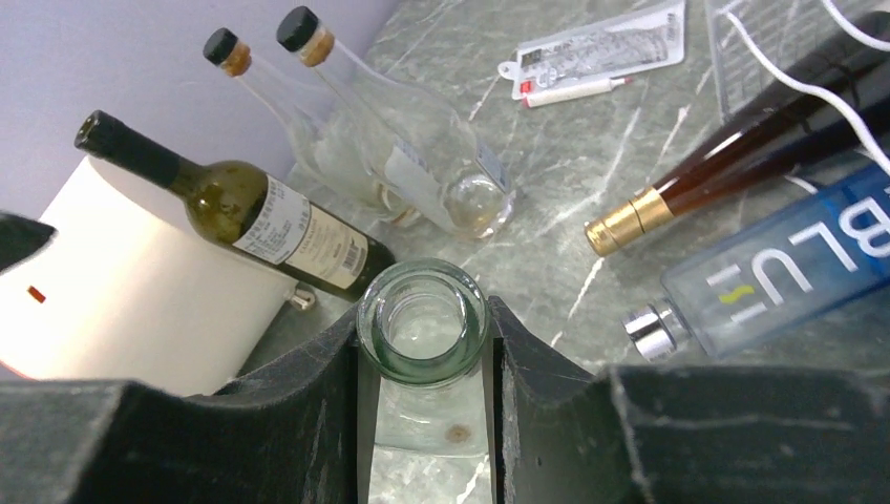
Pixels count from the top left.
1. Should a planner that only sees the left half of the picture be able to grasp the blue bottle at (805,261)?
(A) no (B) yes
A
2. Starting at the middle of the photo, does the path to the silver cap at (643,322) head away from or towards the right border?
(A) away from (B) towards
B
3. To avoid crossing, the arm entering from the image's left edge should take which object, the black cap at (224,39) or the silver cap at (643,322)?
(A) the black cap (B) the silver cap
A
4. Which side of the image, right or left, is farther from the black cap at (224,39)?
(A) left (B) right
B
